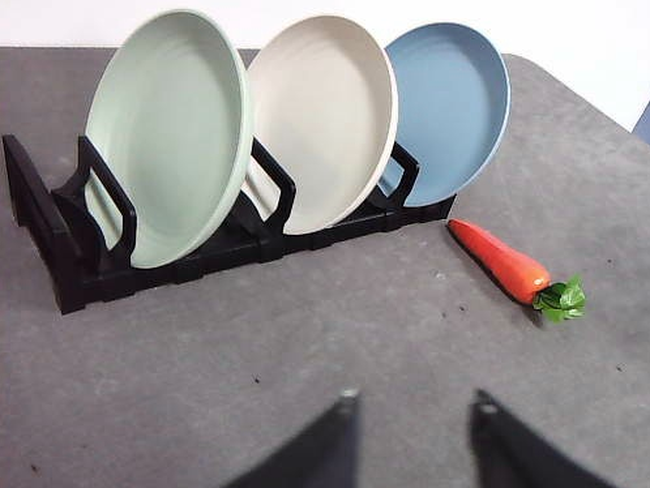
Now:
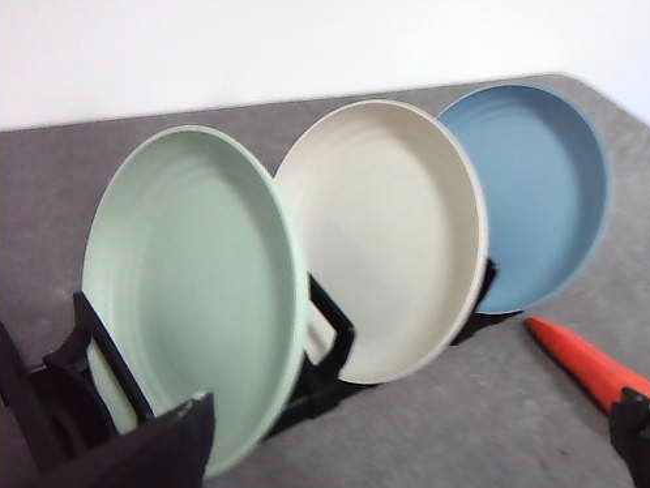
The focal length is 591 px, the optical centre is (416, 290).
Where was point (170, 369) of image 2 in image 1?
[150, 202]
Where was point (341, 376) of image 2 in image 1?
[285, 230]
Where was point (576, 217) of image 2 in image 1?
[484, 128]
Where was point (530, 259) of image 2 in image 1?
[448, 163]
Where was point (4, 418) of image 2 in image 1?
[18, 231]
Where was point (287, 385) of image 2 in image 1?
[234, 186]
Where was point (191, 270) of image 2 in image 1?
[170, 127]
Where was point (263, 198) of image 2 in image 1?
[225, 61]
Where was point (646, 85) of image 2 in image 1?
[598, 77]
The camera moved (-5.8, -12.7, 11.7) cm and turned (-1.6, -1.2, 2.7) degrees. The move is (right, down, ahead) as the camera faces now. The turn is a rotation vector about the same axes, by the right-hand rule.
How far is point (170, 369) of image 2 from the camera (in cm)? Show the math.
Match in image 1: (150, 202)
Lens distortion: small
Without the rotation = (150, 202) rotated by (1.6, 1.2, -2.7) degrees = (159, 198)
Disparity in y = 198 − 369 = -171 px
Pixels from centre = 198 − 290 = -92 px
Depth = (focal length × move down − pixels from centre × move ahead) / disparity = (591 × (-12.7) − (-92) × 11.7) / (-171) = (-7505.7 − (-1076.4)) / (-171) = -6429.3 / (-171) = 37.6 cm
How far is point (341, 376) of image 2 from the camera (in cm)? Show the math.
Match in image 1: (285, 230)
Lens distortion: small
Without the rotation = (285, 230) rotated by (1.6, 1.2, -2.7) degrees = (294, 220)
Disparity in y = 220 − 376 = -156 px
Pixels from centre = 220 − 290 = -70 px
Depth = (focal length × move down − pixels from centre × move ahead) / disparity = (591 × (-12.7) − (-70) × 11.7) / (-156) = (-7505.7 − (-819)) / (-156) = -6686.7 / (-156) = 42.9 cm
